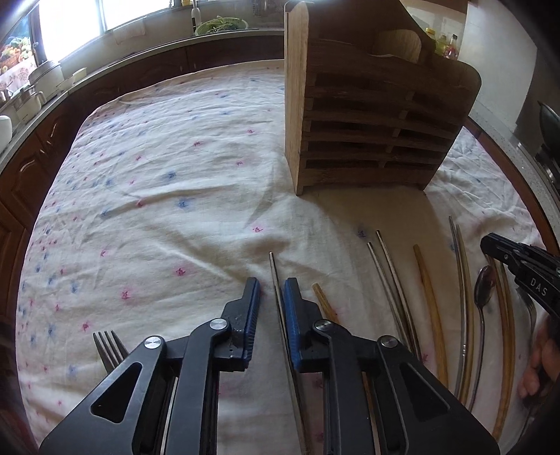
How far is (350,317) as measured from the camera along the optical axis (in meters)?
0.116

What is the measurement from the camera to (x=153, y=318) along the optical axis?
4.43 inches

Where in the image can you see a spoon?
(484, 284)

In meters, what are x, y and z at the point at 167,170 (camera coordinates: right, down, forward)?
(-0.098, -0.057, 0.185)

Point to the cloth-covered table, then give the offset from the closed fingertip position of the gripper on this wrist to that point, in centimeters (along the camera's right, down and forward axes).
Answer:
(167, 181), offset (-9.1, -7.8, 4.5)

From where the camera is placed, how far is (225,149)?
19.9 centimetres

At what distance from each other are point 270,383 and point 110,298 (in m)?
0.120

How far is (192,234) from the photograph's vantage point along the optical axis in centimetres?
14.5

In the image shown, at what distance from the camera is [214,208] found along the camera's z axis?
15.9 cm

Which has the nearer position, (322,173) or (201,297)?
(201,297)

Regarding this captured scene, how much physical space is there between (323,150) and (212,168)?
10.0 cm

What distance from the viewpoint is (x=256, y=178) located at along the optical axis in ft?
0.580

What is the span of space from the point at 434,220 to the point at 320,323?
0.523ft

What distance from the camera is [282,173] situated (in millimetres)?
180

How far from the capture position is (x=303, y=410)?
0.283ft

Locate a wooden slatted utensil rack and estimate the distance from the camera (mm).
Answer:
(366,123), 116 mm

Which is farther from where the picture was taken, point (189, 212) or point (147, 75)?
point (147, 75)

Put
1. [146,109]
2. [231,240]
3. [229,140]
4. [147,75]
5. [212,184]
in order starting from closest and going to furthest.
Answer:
[231,240] → [212,184] → [229,140] → [146,109] → [147,75]

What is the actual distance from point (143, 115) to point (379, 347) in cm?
38.6

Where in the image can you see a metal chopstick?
(277,280)

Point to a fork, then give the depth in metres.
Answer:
(108, 349), 0.092 metres

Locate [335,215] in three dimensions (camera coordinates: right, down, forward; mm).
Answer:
(50, -11, 156)
